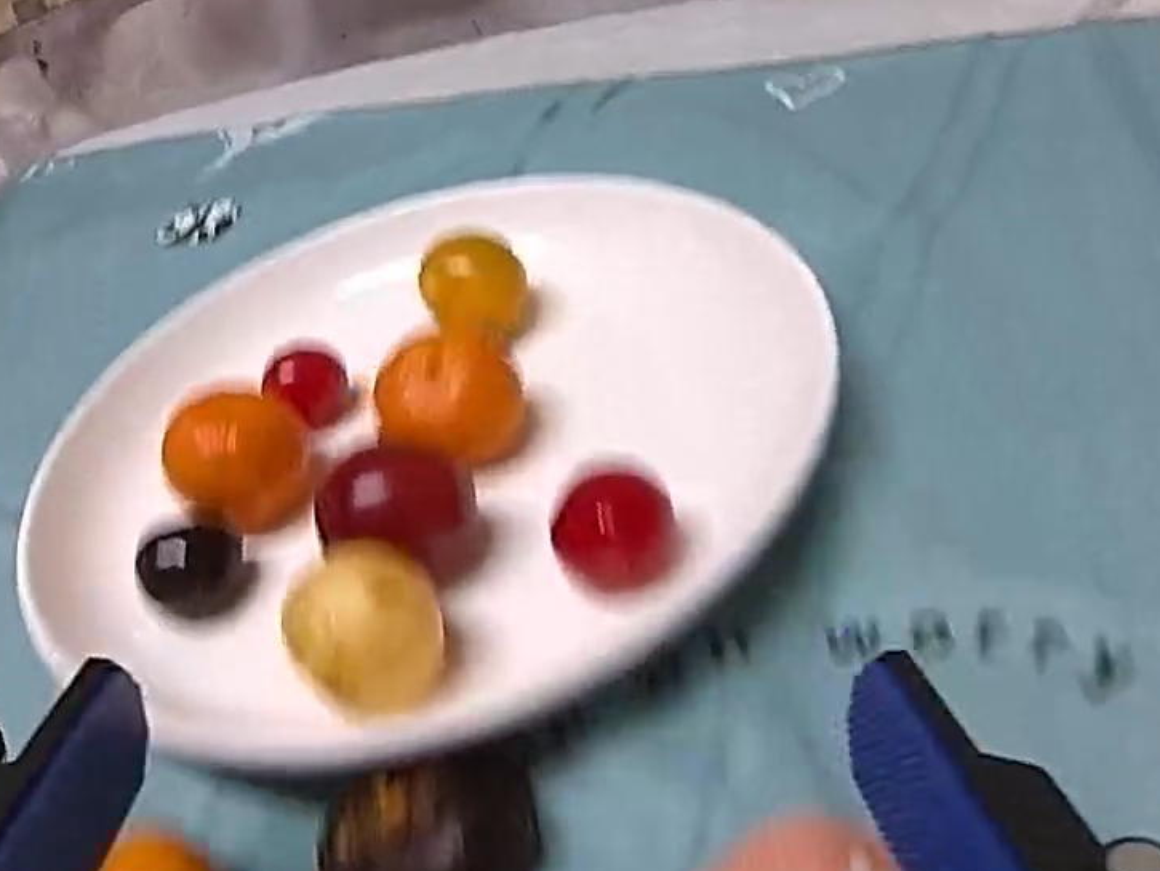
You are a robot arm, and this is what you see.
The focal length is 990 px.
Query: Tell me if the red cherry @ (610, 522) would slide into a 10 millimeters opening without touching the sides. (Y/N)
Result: N.
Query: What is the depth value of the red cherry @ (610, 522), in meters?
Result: I'd estimate 0.229 meters.
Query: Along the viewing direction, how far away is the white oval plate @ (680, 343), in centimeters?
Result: About 31.1 centimeters from the camera.
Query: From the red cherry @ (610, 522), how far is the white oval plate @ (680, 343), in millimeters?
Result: approx 100 millimeters
